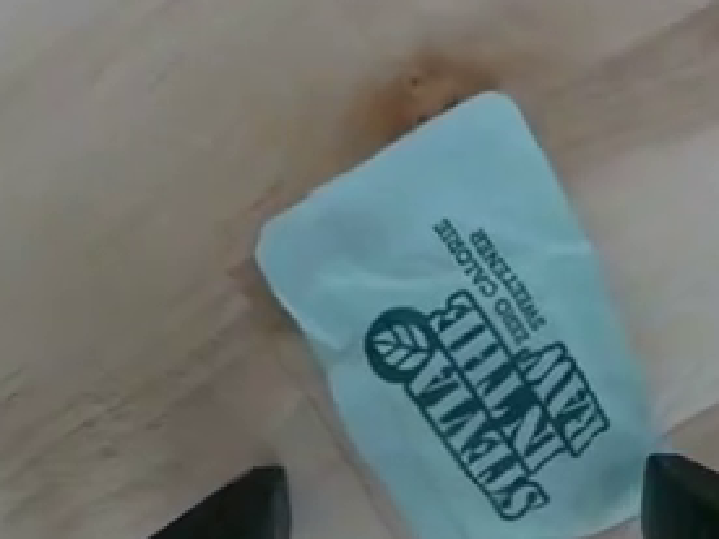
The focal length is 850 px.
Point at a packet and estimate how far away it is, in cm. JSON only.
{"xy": [459, 347], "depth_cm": 9.4}
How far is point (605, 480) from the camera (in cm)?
10.4
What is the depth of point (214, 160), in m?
0.09
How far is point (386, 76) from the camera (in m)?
0.09
